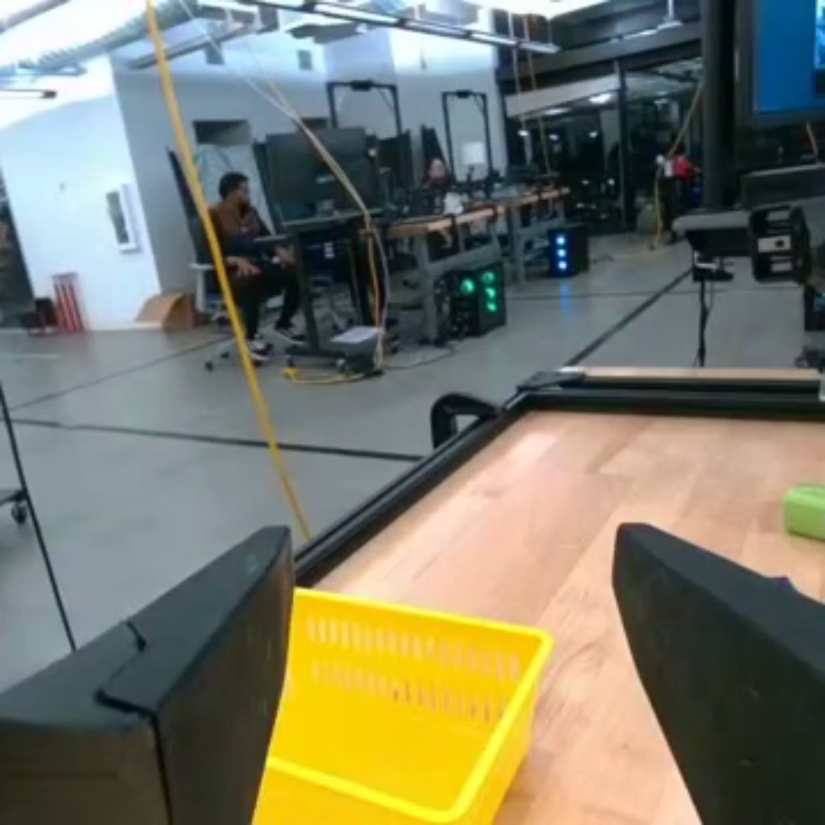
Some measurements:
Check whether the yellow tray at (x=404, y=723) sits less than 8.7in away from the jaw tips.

no

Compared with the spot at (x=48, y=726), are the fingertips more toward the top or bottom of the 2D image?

top

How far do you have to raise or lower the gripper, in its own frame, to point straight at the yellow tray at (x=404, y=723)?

down by 8.3in

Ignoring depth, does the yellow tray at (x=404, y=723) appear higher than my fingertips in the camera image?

no

